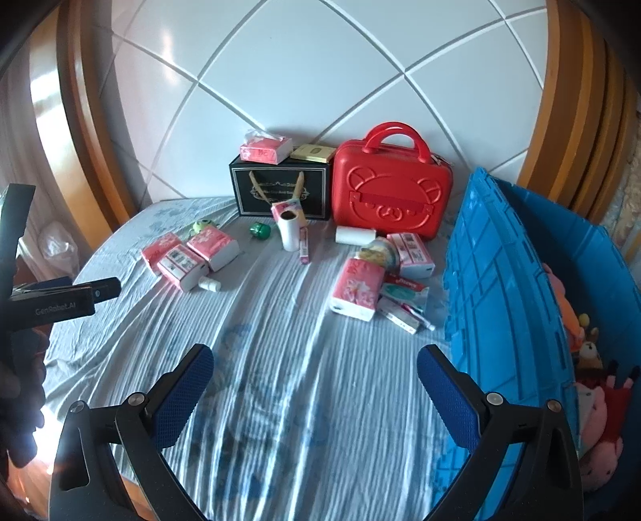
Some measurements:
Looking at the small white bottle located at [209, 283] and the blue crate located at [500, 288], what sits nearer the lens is the blue crate.
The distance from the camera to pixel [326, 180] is 0.61 metres.
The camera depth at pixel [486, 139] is 0.54 metres.
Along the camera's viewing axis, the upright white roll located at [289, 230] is 0.58 metres out.
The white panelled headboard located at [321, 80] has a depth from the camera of 0.52 metres.
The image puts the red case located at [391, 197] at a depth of 0.55 metres.
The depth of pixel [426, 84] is 0.48 metres.
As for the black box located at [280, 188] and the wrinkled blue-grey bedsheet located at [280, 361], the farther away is the black box.
